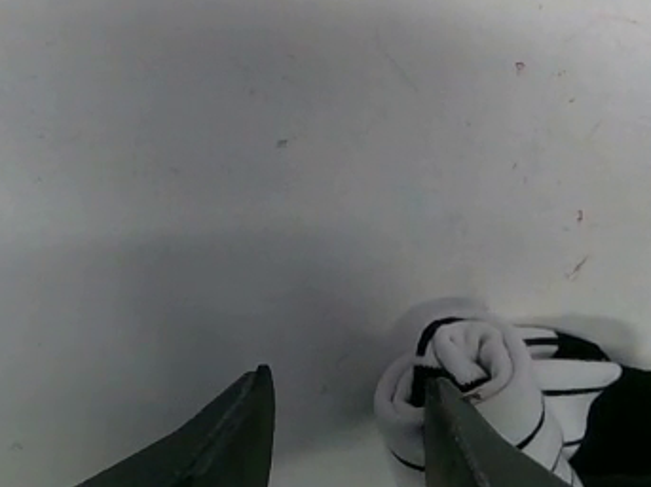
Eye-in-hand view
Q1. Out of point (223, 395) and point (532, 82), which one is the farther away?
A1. point (532, 82)

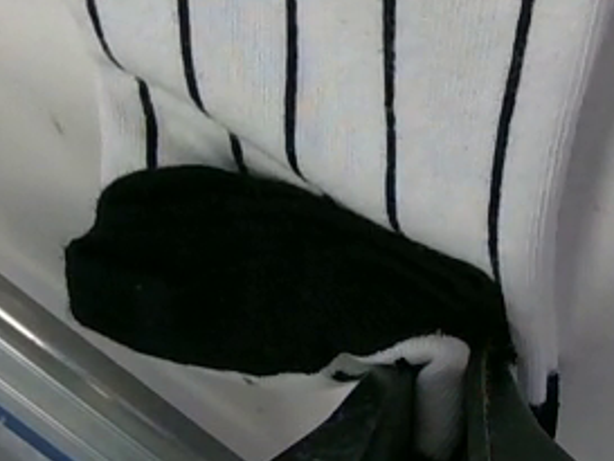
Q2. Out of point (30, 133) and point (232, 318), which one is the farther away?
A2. point (30, 133)

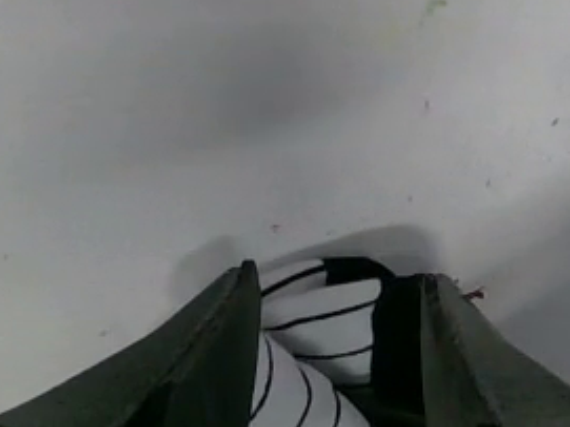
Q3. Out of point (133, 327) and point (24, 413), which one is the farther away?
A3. point (133, 327)

